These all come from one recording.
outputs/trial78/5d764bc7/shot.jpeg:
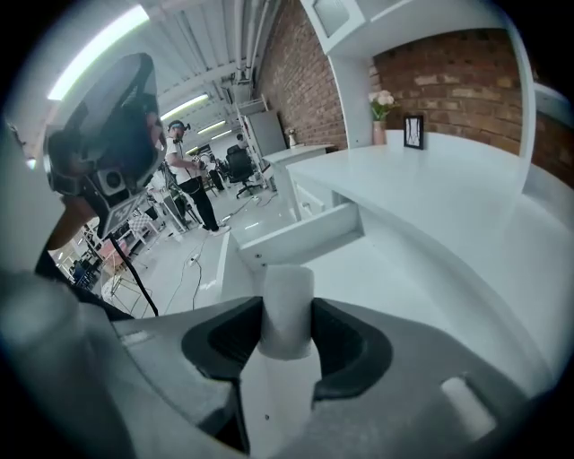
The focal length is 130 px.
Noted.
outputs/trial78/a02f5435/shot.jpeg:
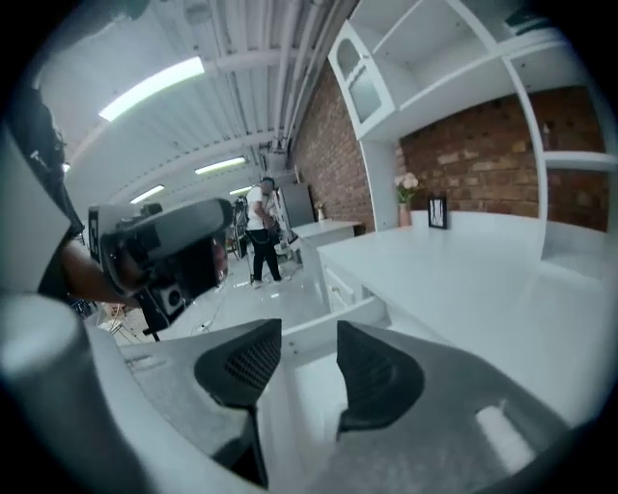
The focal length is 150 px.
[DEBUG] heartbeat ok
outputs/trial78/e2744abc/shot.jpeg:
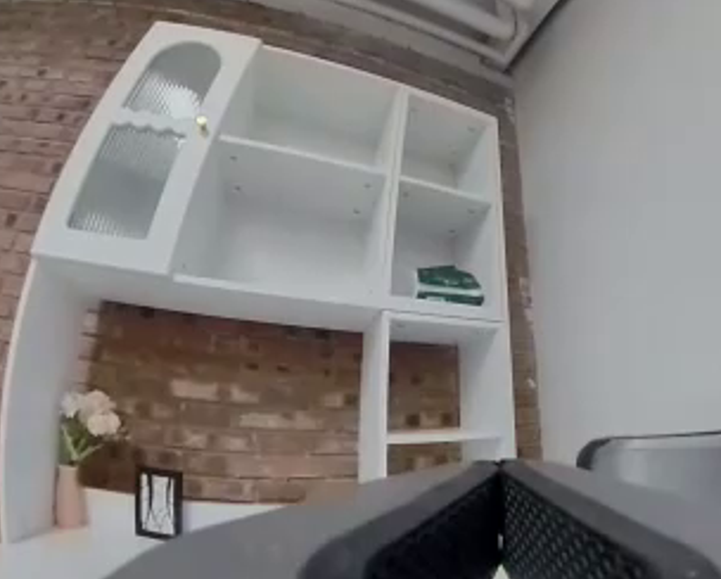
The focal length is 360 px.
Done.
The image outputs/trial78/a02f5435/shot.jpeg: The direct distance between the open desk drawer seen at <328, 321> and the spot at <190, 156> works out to 157.5 inches.
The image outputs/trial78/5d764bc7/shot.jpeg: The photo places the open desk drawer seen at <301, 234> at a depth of 11.1 inches.
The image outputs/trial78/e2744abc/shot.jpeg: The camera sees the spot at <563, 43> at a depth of 45.3 inches.
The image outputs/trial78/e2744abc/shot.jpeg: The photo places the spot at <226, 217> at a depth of 38.4 inches.
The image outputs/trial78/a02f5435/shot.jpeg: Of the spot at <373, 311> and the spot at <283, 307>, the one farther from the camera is the spot at <283, 307>.
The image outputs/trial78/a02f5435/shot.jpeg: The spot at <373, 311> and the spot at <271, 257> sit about 82.5 inches from each other.
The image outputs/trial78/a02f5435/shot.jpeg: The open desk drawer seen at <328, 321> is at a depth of 12.0 inches.
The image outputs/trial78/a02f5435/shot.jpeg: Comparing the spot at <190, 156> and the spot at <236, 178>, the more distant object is the spot at <236, 178>.
